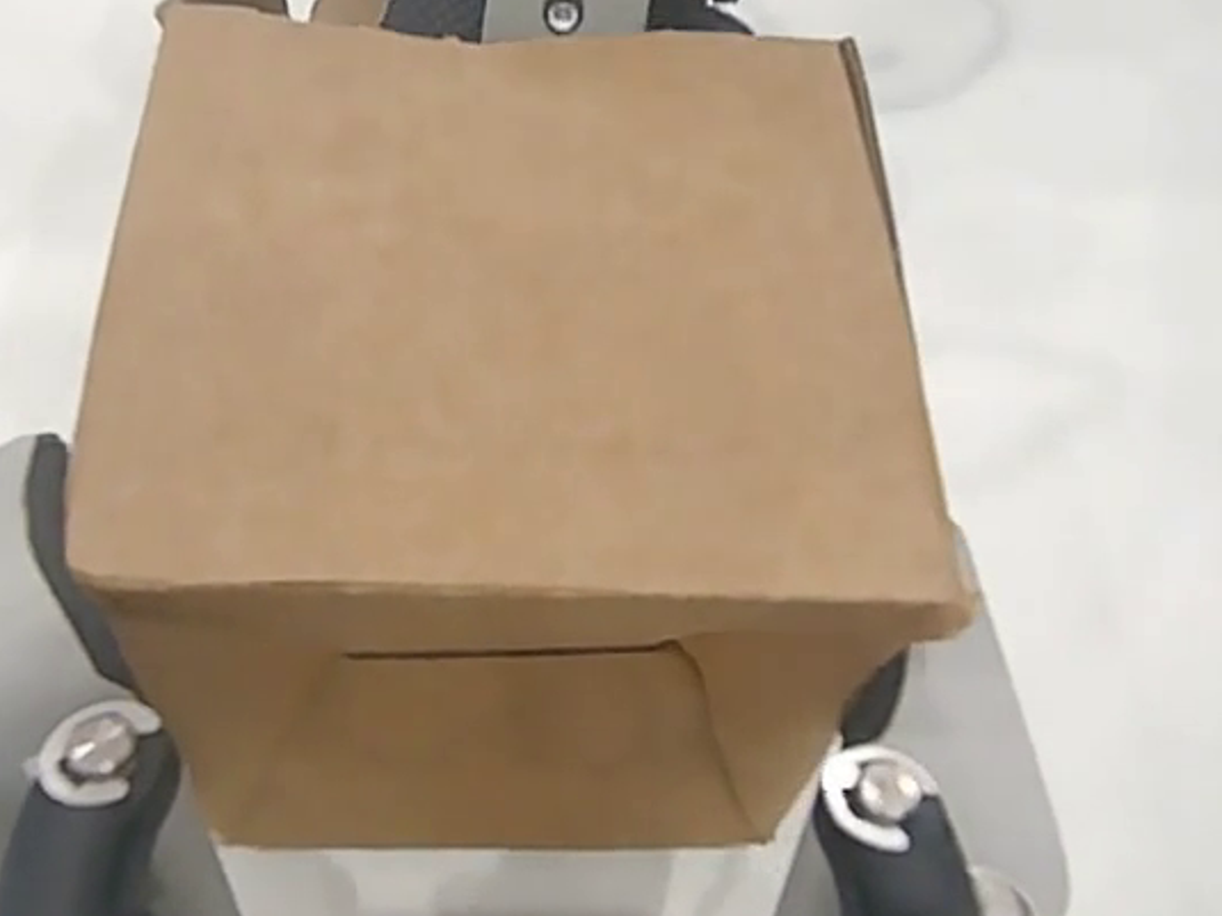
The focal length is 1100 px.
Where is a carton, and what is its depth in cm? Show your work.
Location: (510, 327)
Endpoints: (78, 416), (928, 416)
Size in the image = 928 - 78 = 850 px
Actual size: about 7.7 cm
Distance = focal length * actual size / size in the image = 1100 * 7.7 / 850 = 10.0 cm
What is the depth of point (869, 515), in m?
0.10
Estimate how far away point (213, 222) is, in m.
0.11
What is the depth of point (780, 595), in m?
0.09
